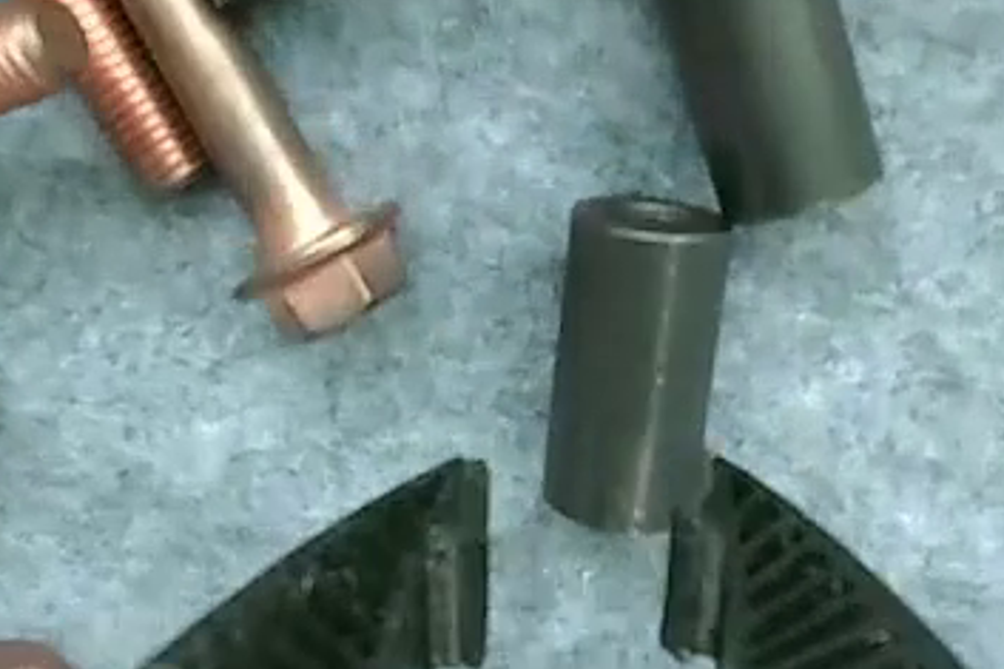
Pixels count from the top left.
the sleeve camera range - 5 inches.
